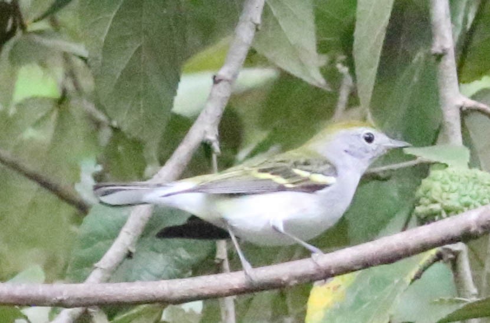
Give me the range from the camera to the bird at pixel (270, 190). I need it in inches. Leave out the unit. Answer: 16.8
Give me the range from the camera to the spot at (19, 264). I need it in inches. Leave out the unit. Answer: 20.3
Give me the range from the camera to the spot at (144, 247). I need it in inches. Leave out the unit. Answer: 16.3
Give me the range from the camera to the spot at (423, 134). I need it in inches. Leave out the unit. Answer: 17.0
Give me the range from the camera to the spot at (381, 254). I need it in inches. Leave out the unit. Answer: 12.8
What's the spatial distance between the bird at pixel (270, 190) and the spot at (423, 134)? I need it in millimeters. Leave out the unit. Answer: 64
